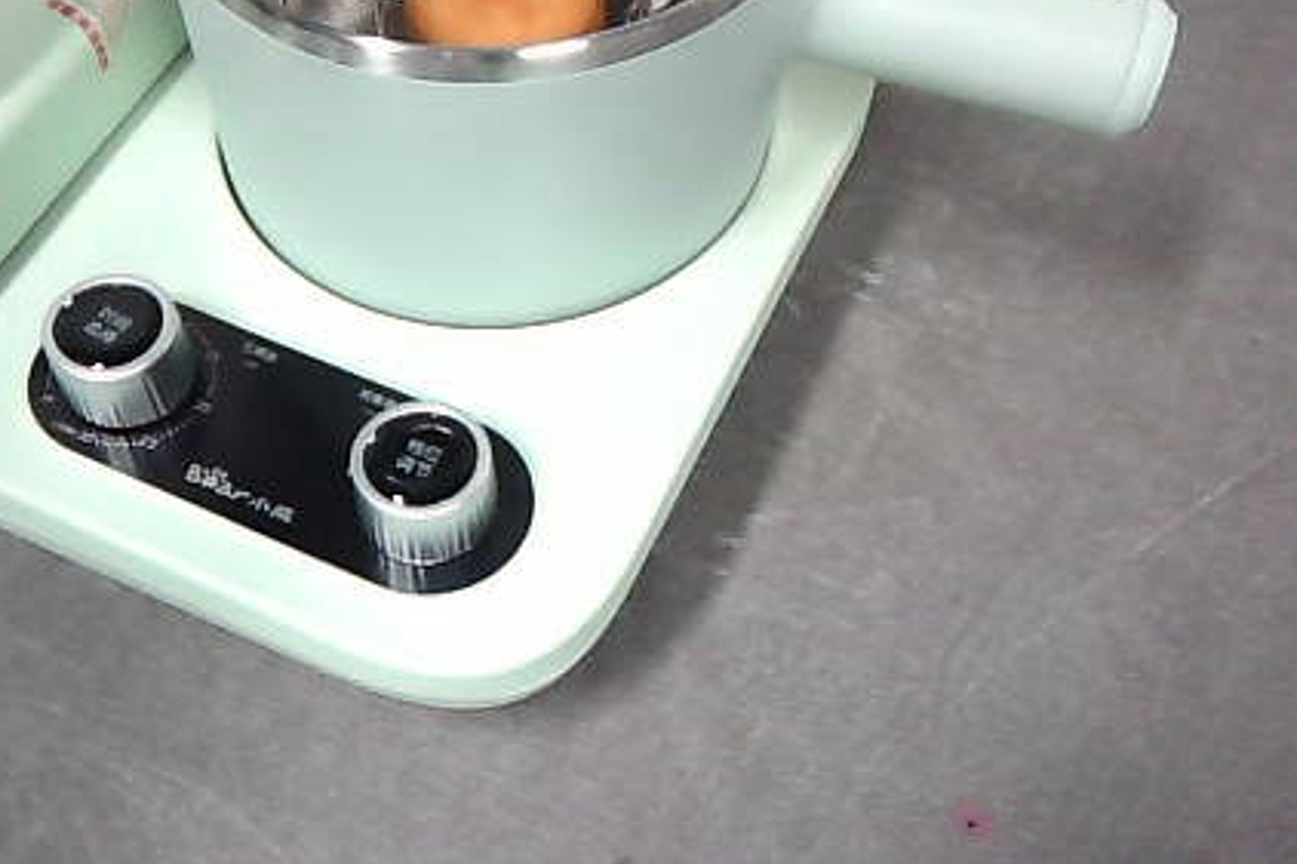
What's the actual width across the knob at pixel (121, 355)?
1.3 in.
